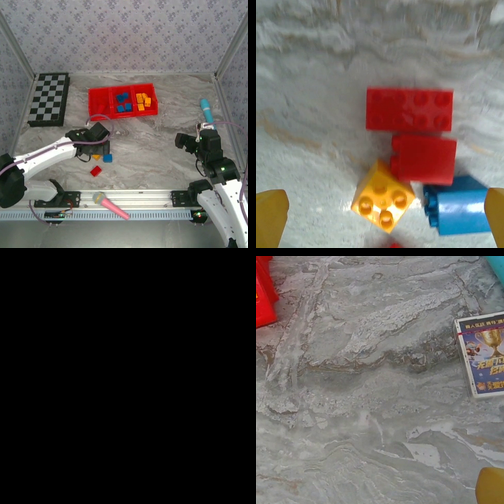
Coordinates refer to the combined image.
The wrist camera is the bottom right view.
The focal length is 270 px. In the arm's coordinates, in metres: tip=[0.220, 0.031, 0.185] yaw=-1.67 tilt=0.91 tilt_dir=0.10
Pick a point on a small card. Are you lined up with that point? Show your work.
Small card: pixel (498, 353)
Where the gripper would land if lowered straight down: (392, 498)
Gap right in the image ~ 0.115 m
Gap up in the image ~ 0.125 m
Image right, in the arm's axes = (cos(yaw), sin(yaw)) = (cos(-1.67), sin(-1.67)) = (-0.099, -0.995)
Image up, in the arm's axes = (-sin(yaw), cos(yaw)) = (0.995, -0.099)
Move = gap right * image right + gap up * image up = 0.115 * (-0.099, -0.995) + 0.125 * (0.995, -0.099) = (0.113, -0.127) m
Target = tip + move = (0.220, 0.031) + (0.113, -0.127) = (0.333, -0.096) m
Length of the move = sqrt(0.113**2 + (-0.127)**2) = 0.170 m
Lined up (within 0.02 m)? 0.170 >= 0.02, so no
